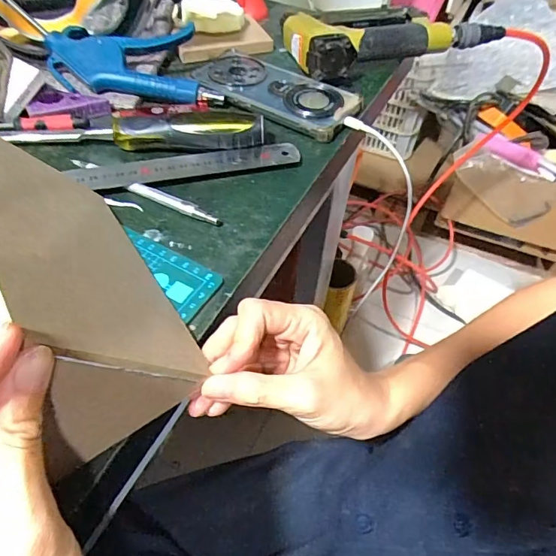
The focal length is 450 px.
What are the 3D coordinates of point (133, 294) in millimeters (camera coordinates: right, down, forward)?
(-82, 9, 257)

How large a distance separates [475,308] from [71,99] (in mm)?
1103

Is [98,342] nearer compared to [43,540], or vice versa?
[43,540]

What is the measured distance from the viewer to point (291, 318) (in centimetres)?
27.6

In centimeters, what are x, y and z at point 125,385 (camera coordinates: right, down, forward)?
(-7.0, 4.9, 20.7)

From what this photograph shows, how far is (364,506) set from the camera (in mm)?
324

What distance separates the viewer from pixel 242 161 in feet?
1.254

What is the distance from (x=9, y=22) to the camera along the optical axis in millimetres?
444

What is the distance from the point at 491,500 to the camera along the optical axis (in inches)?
10.44

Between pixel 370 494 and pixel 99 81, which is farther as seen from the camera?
pixel 99 81

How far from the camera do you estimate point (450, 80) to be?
44.96 inches

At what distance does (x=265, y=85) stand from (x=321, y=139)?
0.089m

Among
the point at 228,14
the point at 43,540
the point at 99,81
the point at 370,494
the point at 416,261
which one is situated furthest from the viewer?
the point at 416,261

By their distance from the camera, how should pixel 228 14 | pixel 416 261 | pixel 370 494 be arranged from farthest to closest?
pixel 416 261 → pixel 228 14 → pixel 370 494

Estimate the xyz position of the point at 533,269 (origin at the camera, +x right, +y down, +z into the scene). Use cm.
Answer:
(72.4, -2.4, 128.6)

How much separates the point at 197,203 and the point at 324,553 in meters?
0.286

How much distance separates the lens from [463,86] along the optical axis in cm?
114.9

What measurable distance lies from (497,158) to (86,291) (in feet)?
3.417

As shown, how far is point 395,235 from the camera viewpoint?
1.388 metres

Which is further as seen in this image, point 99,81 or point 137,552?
point 99,81

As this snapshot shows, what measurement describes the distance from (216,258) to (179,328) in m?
0.071

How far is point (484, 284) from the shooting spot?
4.023 feet

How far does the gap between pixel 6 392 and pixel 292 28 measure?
0.463 metres
